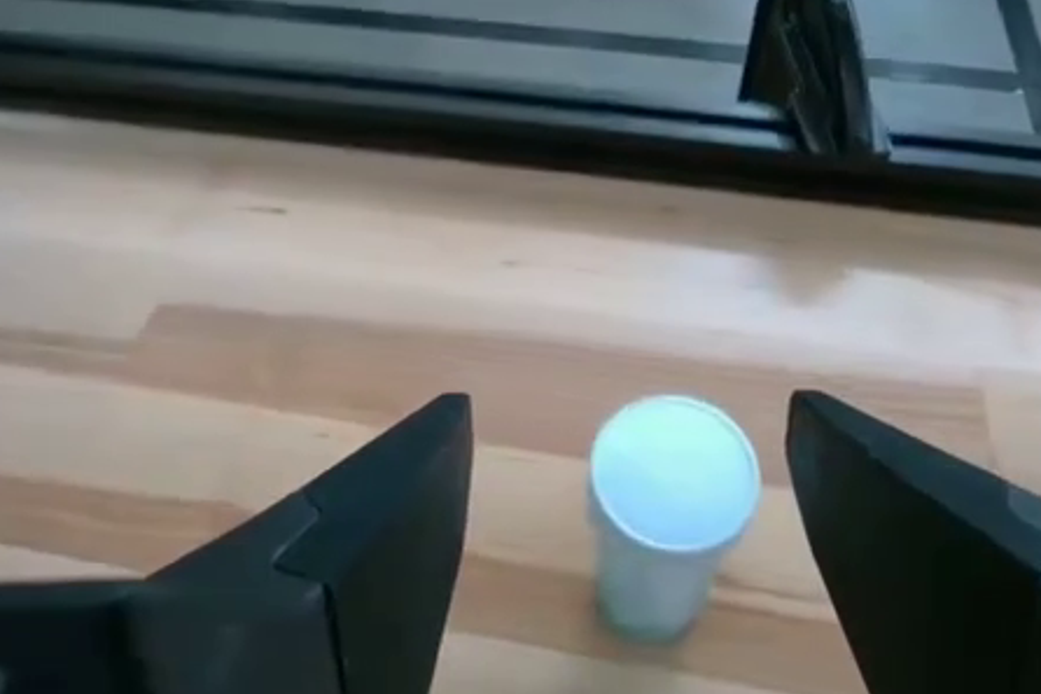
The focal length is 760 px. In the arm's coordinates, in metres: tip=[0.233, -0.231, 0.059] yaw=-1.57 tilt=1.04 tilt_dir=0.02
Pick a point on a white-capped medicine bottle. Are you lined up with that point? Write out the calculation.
White-capped medicine bottle: at (671, 515)
Going straight down, the gripper lands at: (640, 449)
Offset right in the picture ≈ 0.004 m
Offset up in the picture ≈ -0.010 m
Picture right, in the arm's axes = (cos(yaw), sin(yaw)) = (cos(-1.57), sin(-1.57)) = (0.001, -1.000)
Picture up, in the arm's axes = (-sin(yaw), cos(yaw)) = (1.000, 0.001)
Move = offset right · picture right + offset up · picture up = 0.004 · (0.001, -1.000) + (-0.010) · (1.000, 0.001) = (-0.010, -0.004) m
New position = tip + move = (0.233, -0.231) + (-0.010, -0.004) = (0.223, -0.235) m
Distance to move = √((-0.010)² + (-0.004)²) = 0.011 m
Lined up (within 0.02 m)? 0.011 < 0.02, so yes
